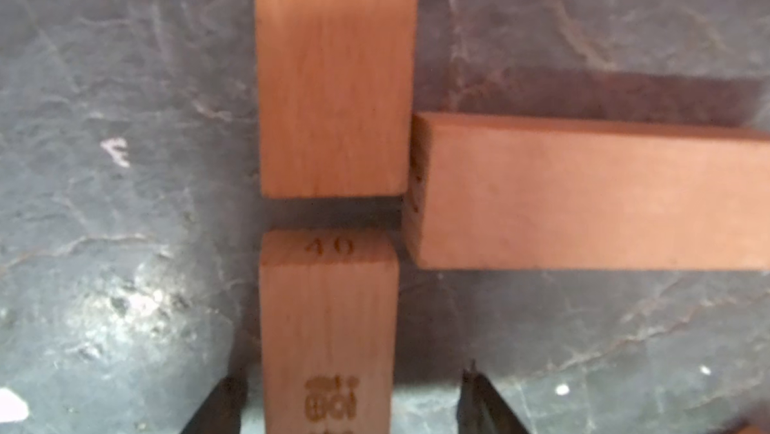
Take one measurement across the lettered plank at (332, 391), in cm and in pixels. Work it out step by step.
True span ≈ 2.4 cm
Edges: (264, 391), (391, 391)
Span in the image = 391 - 264 = 127 px
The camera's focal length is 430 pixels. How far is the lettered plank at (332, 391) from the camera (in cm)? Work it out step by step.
Distance from the camera = focal length · true span / span in the image = 430 · 2.4 / 127 = 8.1 cm
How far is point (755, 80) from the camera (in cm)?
9.2
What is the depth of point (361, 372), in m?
0.08
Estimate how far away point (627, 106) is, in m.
0.09
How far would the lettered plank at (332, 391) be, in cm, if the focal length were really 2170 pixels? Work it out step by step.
Distance from the camera = focal length · true span / span in the image = 2170 · 2.4 / 127 = 41.0 cm
